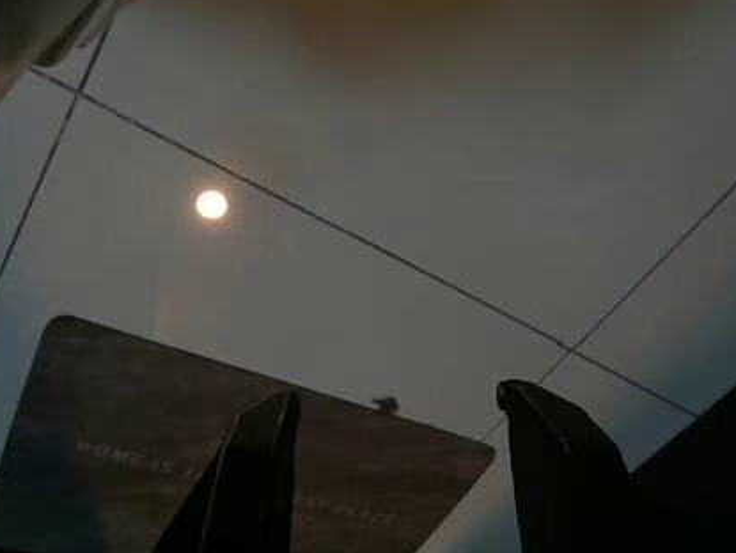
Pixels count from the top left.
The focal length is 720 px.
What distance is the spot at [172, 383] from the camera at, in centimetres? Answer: It's 77.9 centimetres away.
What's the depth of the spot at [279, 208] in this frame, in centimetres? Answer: Around 68.5 centimetres.
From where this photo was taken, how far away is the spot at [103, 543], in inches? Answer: Its depth is about 35.5 inches.
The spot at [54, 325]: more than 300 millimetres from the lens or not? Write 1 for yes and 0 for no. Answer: 1
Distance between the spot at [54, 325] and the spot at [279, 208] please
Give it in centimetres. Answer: It's about 26.6 centimetres.
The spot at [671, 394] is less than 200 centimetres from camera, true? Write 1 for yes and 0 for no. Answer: 1
